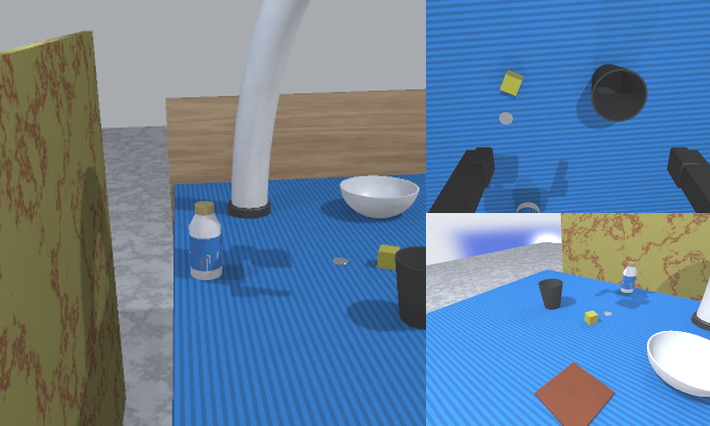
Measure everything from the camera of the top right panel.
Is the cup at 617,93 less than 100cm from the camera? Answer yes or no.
yes

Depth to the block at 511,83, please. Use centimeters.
About 43.2cm.

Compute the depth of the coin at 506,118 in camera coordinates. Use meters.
Estimated at 0.485m.

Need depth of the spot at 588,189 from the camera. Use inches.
The depth is 21.9in.

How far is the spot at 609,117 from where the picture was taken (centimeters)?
About 40.5cm from the camera.

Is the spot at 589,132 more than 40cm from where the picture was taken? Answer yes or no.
yes

